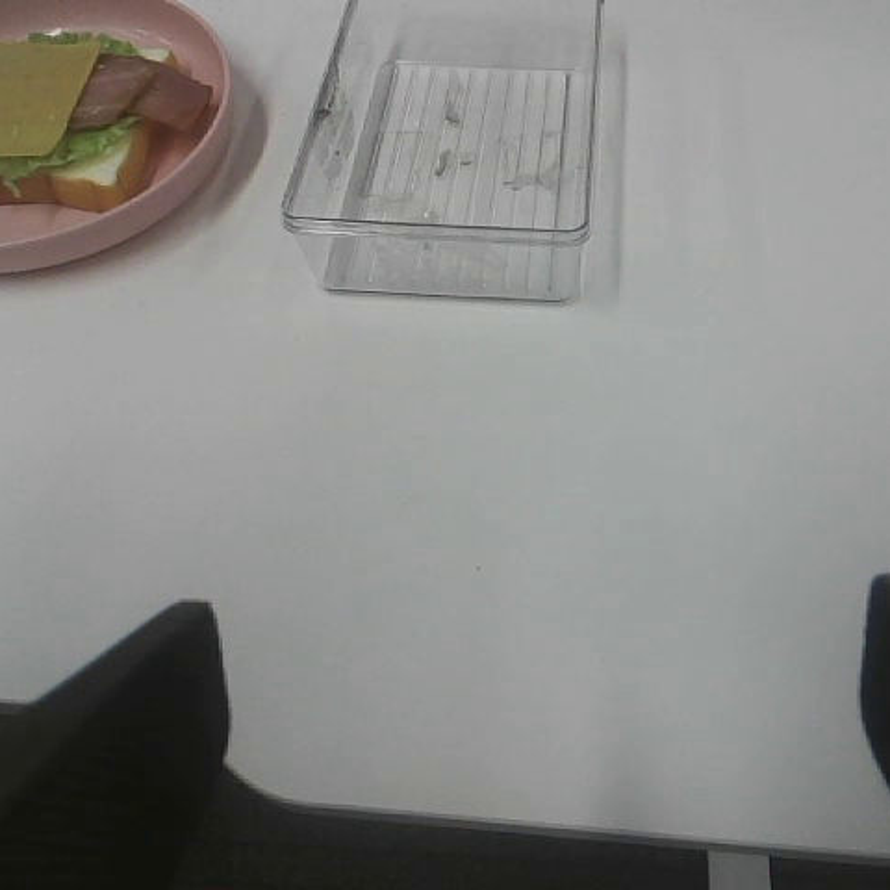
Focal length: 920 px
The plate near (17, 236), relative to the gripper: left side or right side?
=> Left, that's it.
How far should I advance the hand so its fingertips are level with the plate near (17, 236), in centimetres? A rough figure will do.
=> 35 cm ahead.
